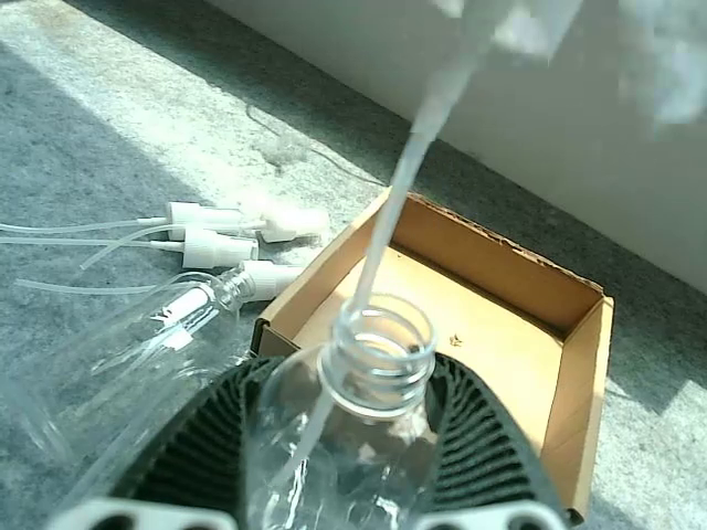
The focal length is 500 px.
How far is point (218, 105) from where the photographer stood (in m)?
0.424

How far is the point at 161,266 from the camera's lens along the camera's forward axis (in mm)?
279

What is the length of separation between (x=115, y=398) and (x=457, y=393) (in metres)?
0.173

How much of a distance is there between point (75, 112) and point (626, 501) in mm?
426

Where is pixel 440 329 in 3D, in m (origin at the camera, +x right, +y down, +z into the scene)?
(0.044, 0.038, 0.299)

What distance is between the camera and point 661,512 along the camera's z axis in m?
0.249

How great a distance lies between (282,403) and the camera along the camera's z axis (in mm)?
117

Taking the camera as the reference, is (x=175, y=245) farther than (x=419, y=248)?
No

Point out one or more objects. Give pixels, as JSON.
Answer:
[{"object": "clear bottle", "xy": [354, 465]}]

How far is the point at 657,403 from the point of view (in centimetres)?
30.5

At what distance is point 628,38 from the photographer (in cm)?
36.7

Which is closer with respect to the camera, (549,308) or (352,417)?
(352,417)

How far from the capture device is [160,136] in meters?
0.369

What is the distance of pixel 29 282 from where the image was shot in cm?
24.9

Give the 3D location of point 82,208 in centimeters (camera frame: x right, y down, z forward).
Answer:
(-16.7, -3.4, 29.5)

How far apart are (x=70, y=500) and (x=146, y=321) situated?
0.088m

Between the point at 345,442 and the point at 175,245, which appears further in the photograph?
the point at 175,245

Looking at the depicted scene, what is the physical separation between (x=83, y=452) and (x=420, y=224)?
22.5 centimetres
